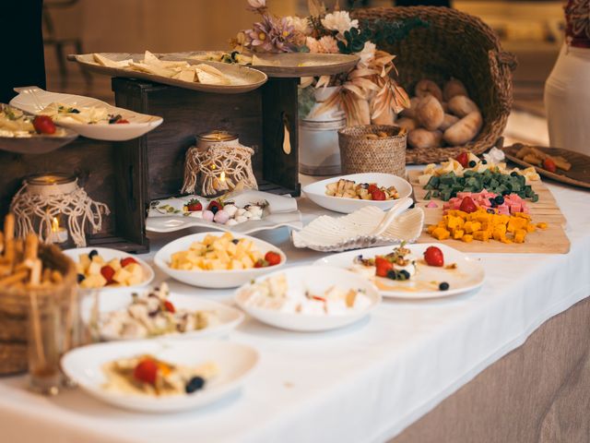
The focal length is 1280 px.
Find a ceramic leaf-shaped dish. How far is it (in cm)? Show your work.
Position in the image: (359, 230)
Edge pixels: (291, 238), (423, 222)
Size in pixels = sqrt((423 - 291)**2 + (238 - 222)**2) = 133 px
Actual size ~ 21.4 cm
Depth = focal length * actual size / size in pixels = 1280 * 21.4 / 133 = 206.0 cm
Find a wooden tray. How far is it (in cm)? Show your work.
Position in the image: (231, 71)
Edge pixels: (67, 58), (265, 82)
Size in pixels = sqrt((265 - 67)**2 + (82 - 58)**2) = 199 px
Actual size ~ 33.7 cm
Depth = focal length * actual size / size in pixels = 1280 * 33.7 / 199 = 216.8 cm
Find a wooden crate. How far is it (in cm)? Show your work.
Position in the image: (210, 115)
Edge pixels: (116, 102), (297, 137)
Size in pixels = sqrt((297 - 116)**2 + (137 - 102)**2) = 184 px
Actual size ~ 33.0 cm
Depth = focal length * actual size / size in pixels = 1280 * 33.0 / 184 = 229.6 cm
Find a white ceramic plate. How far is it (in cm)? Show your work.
Position in the image: (169, 353)
Edge pixels: (64, 371), (253, 367)
Size in pixels = sqrt((253 - 64)**2 + (371 - 367)**2) = 189 px
Actual size ~ 23.2 cm
Depth = focal length * actual size / size in pixels = 1280 * 23.2 / 189 = 157.1 cm
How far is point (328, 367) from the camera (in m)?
1.637
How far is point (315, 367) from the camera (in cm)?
163.6
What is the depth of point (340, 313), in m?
1.705
